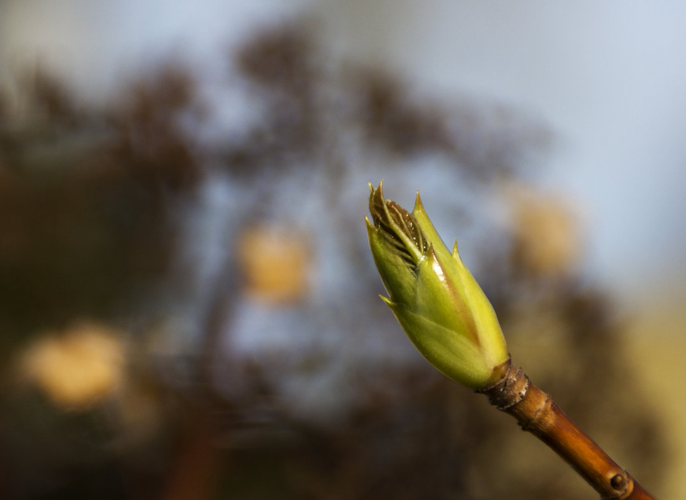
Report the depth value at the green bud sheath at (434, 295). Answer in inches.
approx. 3.5 inches
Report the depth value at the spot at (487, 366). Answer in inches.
approx. 3.5 inches
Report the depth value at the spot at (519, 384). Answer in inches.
approx. 3.5 inches
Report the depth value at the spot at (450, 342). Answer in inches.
approx. 3.5 inches
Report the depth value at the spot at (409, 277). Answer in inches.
approx. 3.5 inches
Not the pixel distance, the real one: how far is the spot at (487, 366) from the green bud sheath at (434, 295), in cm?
approx. 0.9 centimetres
